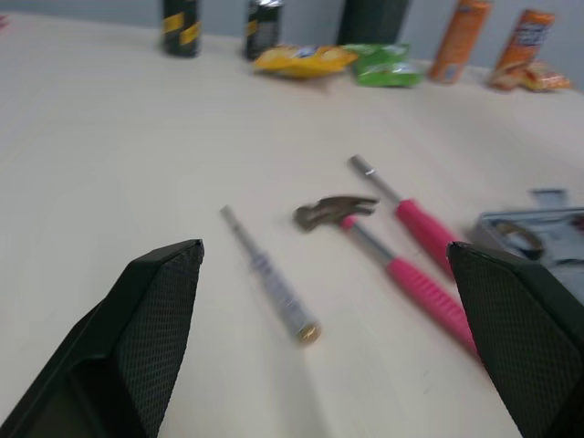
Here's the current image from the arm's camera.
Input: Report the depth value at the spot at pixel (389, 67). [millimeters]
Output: The spot at pixel (389, 67) sits about 616 millimeters away.
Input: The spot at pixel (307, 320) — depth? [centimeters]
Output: 21.3 centimeters.
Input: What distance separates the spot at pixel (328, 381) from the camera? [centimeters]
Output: I'd estimate 19.0 centimeters.
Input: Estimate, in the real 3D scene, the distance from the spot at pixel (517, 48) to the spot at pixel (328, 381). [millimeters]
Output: It comes to 732 millimeters.
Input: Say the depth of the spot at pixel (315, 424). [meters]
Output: Estimated at 0.172 meters.
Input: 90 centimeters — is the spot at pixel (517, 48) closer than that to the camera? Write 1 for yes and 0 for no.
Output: 1
